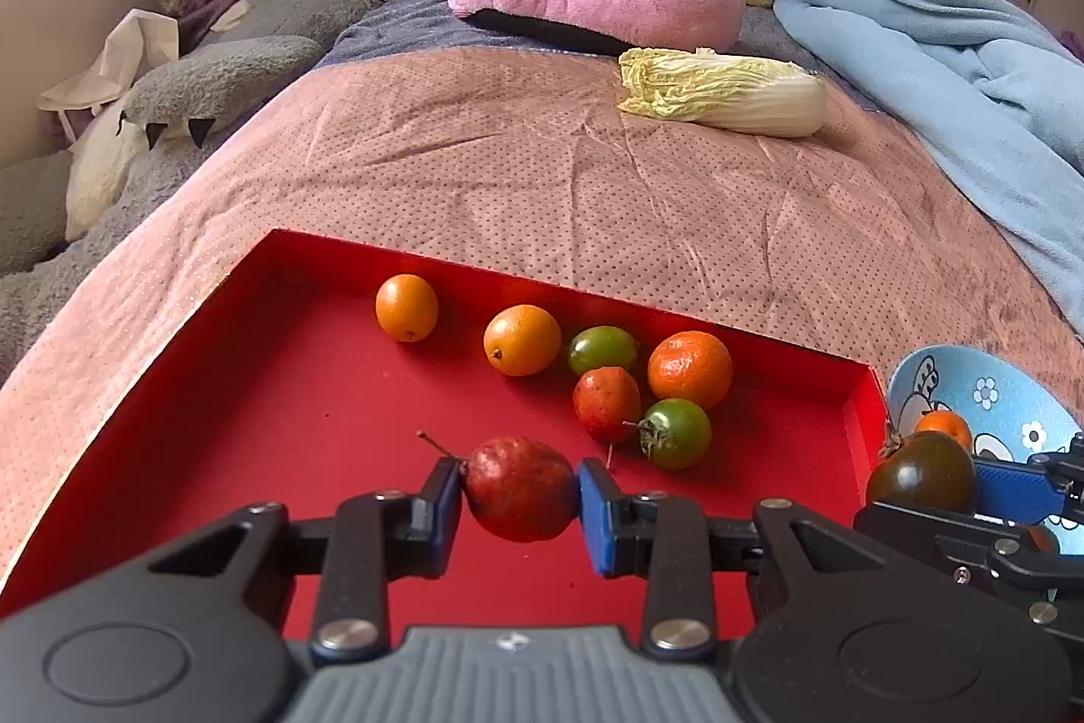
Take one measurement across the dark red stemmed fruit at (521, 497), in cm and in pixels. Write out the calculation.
Actual size ≈ 2.7 cm
Endpoints: (519, 437), (523, 543)
Size in the image = √((523 − 519)² + (543 − 437)²) = 106 px
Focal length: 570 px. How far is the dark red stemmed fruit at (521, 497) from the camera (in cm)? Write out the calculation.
Distance = focal length × actual size / size in the image = 570 × 2.7 / 106 = 14.5 cm
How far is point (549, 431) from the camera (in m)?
0.25
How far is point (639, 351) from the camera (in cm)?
27.1
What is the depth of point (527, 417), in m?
0.25
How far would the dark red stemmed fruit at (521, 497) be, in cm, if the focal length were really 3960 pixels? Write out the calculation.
Distance = focal length × actual size / size in the image = 3960 × 2.7 / 106 = 100.9 cm
